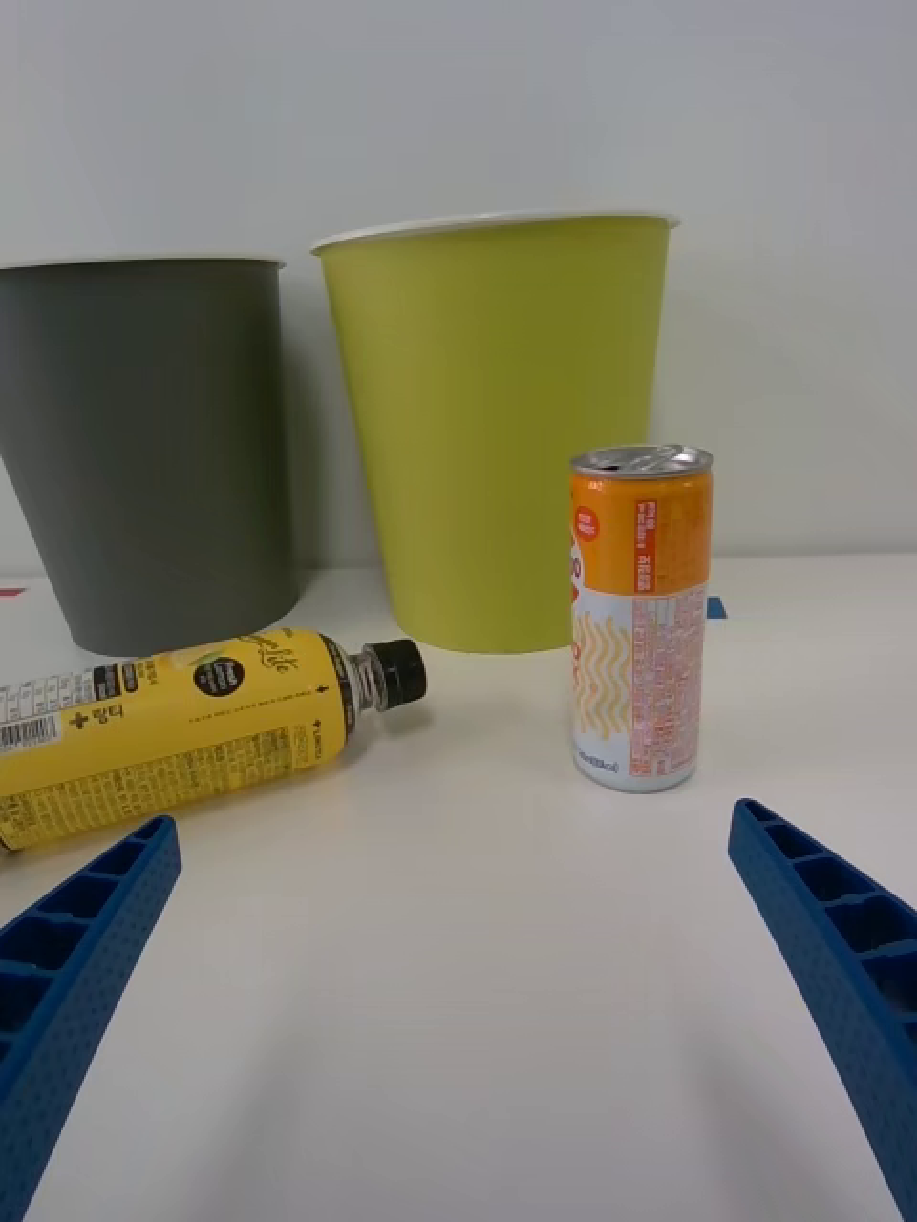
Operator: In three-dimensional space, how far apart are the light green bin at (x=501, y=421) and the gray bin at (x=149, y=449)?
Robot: 20.5 centimeters
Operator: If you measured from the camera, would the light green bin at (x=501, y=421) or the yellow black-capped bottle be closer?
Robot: The yellow black-capped bottle
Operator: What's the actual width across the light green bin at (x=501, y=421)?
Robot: 16.9 centimeters
